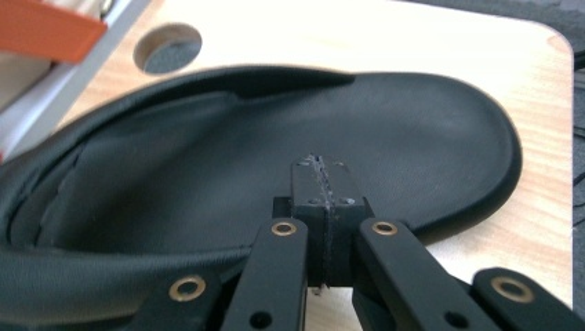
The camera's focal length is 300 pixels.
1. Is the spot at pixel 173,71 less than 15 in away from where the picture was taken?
yes
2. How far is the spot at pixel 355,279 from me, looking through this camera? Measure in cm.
Roughly 8.0 cm from the viewpoint.
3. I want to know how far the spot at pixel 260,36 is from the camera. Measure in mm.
Approximately 206 mm.
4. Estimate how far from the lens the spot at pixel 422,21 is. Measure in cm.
The camera is 19.7 cm from the spot at pixel 422,21.
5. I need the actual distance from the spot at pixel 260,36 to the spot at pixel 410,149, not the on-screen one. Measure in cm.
Best guess: 12.7 cm.
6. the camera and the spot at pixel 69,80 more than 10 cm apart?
yes
